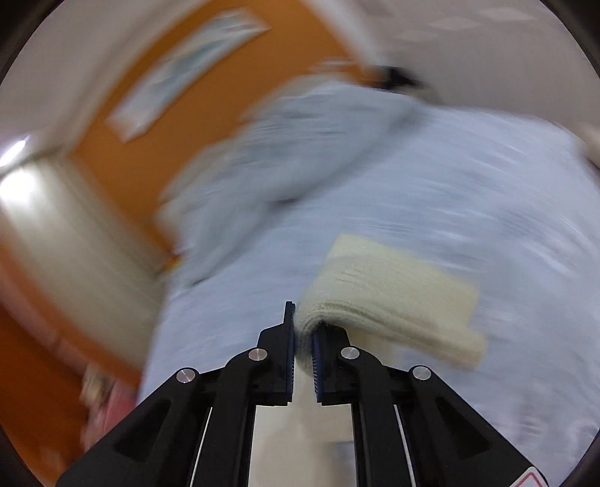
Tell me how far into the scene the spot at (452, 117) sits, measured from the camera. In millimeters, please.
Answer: about 616 mm
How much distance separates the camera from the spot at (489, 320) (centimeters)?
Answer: about 22.3 cm
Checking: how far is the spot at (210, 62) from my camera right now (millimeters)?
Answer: about 1259 mm
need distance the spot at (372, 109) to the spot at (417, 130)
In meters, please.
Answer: about 0.300 m
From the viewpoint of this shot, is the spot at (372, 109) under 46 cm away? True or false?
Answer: false
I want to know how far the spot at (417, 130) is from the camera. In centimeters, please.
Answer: about 70.9 cm
